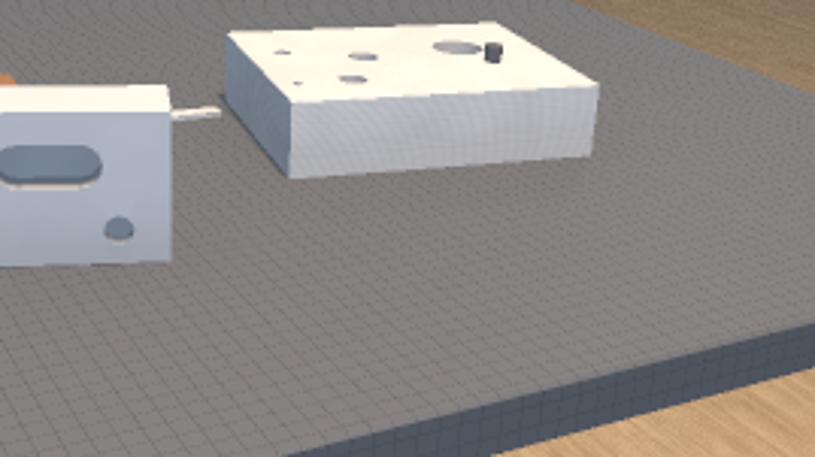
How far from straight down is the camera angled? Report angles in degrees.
67 deg
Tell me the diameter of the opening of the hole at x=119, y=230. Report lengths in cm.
1.4 cm
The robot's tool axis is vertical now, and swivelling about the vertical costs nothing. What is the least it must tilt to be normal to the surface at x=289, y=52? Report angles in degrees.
0 deg
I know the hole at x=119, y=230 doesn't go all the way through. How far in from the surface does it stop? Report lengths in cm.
0.7 cm
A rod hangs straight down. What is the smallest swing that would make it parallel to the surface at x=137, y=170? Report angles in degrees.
0 deg
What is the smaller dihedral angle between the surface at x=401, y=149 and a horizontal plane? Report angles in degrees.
90 deg
